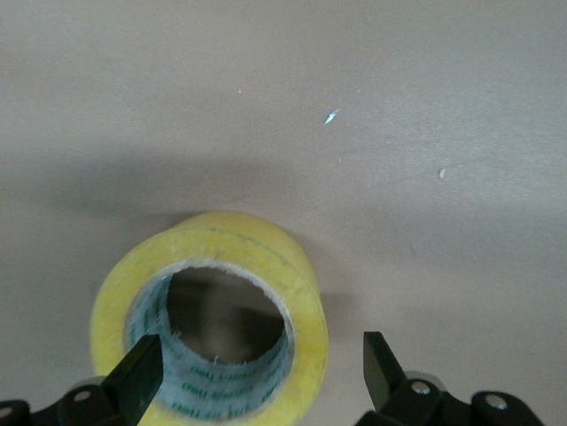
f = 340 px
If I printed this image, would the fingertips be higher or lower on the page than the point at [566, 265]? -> In the image, the fingertips appear lower than the point at [566, 265].
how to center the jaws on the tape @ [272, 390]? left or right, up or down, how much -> For a straight-on approach to the tape, shift the end effector 0.005 m to the right and 0.023 m down.
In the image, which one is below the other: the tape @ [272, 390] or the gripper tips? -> The tape @ [272, 390] appears below the gripper tips in the image.
